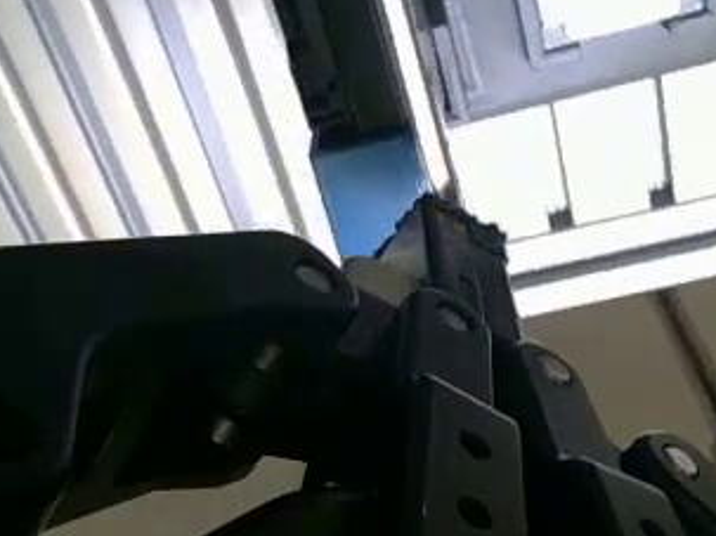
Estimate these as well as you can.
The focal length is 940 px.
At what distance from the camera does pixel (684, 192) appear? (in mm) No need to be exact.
The distance between the lens and pixel (684, 192) is 351 mm.
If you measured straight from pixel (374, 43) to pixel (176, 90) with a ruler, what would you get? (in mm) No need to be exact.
The Euclidean distance from pixel (374, 43) to pixel (176, 90) measures 185 mm.
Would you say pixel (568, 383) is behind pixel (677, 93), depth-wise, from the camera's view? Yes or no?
No.
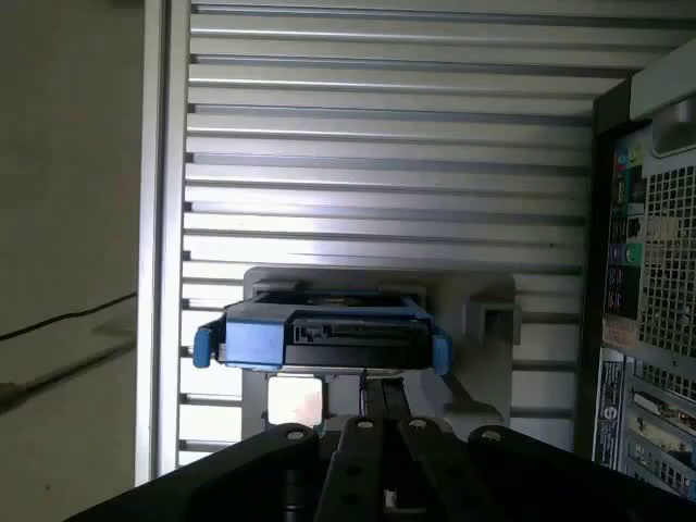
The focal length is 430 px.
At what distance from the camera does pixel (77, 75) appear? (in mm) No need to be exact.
The distance between the lens and pixel (77, 75) is 1144 mm.
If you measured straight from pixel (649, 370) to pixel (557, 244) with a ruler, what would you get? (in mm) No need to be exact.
The Euclidean distance from pixel (649, 370) to pixel (557, 244) measures 113 mm.
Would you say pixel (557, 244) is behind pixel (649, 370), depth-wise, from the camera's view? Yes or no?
Yes.
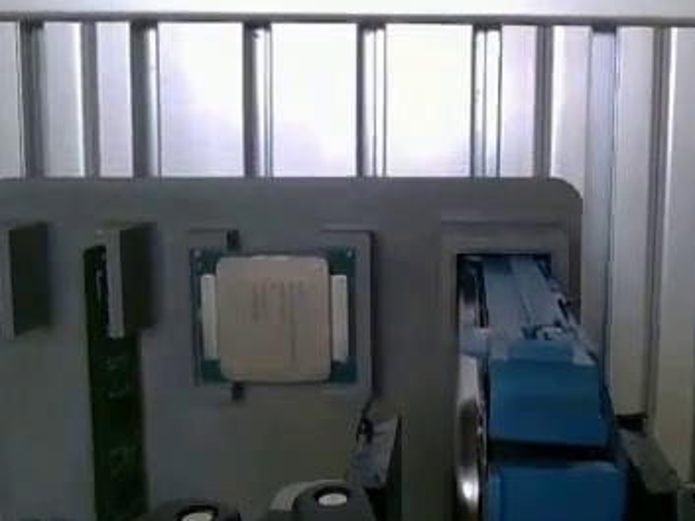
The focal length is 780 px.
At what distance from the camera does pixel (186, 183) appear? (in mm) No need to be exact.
The distance between the lens and pixel (186, 183) is 272 mm.
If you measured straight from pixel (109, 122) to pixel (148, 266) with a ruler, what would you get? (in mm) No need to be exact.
The Euclidean distance from pixel (109, 122) to pixel (148, 266) measures 53 mm.
